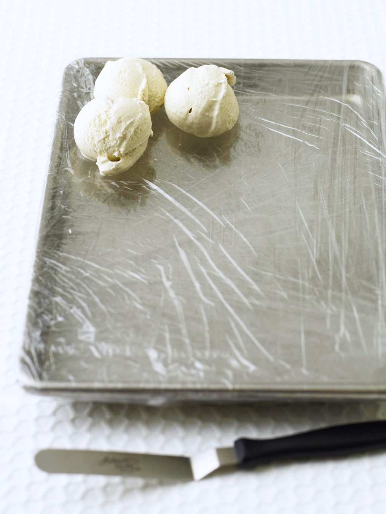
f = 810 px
<question>Exceeds 0.03 metres in width: the scoop of vanilla ice cream at (113, 133)?</question>
<answer>Yes.</answer>
<question>The scoop of vanilla ice cream at (113, 133) is how far from the camera? [meters]</question>
<answer>0.578 metres.</answer>
